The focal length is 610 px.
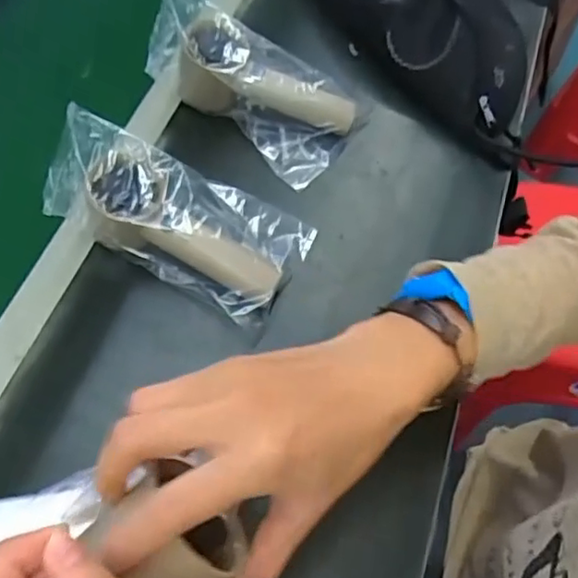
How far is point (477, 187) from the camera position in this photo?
562 millimetres

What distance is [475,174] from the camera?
1.847 ft

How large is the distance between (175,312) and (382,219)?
0.195 metres

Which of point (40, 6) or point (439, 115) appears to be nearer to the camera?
point (439, 115)

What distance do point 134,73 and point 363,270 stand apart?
0.622 metres

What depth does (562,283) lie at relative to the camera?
35.7 cm

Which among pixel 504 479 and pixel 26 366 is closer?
pixel 26 366

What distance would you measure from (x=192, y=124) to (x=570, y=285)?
1.134 feet

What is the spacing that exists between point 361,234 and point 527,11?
0.369 meters

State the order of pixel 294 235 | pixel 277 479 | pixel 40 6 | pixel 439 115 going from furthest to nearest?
pixel 40 6 > pixel 439 115 > pixel 294 235 > pixel 277 479

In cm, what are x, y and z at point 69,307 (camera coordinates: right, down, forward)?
(-16.2, 1.3, 45.0)

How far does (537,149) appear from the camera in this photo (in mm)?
1398

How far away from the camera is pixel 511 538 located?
0.402m

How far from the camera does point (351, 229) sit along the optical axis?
1.684ft

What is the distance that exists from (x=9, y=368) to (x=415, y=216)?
1.144 feet

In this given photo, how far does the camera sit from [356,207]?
0.521m

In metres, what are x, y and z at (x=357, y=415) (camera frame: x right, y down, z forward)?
(0.030, 0.056, 0.270)

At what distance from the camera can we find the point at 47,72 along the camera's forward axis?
2.853ft

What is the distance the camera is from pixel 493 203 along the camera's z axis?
22.04 inches

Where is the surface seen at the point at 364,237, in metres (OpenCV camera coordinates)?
(0.064, -0.043, 0.516)

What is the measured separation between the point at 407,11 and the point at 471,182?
0.173 m

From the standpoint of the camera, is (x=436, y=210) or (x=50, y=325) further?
(x=436, y=210)

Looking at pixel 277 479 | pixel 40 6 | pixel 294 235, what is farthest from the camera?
pixel 40 6
